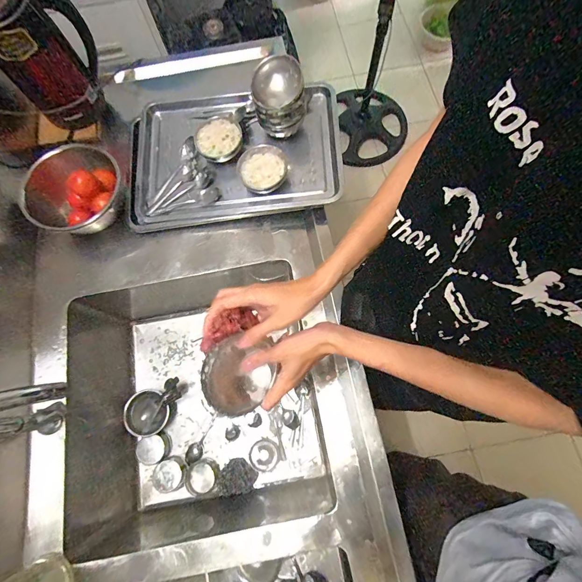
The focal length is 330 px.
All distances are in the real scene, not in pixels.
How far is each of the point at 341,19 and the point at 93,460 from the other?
264.5 cm

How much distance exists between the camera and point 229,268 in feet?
2.425

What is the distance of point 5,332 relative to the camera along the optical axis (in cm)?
90.3

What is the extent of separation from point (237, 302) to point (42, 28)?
2.525ft

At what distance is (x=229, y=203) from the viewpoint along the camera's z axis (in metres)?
0.746

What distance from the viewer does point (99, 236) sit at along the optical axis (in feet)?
2.602

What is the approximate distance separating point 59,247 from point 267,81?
2.277 feet

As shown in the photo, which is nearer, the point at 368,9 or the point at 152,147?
the point at 152,147

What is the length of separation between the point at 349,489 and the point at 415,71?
7.882 feet

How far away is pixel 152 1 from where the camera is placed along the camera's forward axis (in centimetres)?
96.1

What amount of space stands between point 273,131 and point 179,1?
2.322 feet

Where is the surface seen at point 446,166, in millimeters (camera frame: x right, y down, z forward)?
(189, -151, 397)

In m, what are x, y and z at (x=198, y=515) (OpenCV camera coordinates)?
(-0.221, 0.534, 0.778)

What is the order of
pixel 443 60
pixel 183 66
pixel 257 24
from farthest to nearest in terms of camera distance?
pixel 443 60
pixel 257 24
pixel 183 66

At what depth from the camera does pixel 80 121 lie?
0.849m

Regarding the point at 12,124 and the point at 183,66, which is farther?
the point at 183,66

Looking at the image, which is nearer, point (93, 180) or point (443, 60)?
point (93, 180)

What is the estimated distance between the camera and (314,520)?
59.3cm

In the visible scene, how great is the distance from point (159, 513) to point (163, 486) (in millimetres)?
75

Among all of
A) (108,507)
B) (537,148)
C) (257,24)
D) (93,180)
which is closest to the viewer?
(537,148)

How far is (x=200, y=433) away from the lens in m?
0.900

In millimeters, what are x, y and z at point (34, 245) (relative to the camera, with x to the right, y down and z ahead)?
(-669, -119, 852)

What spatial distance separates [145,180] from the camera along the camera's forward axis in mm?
787
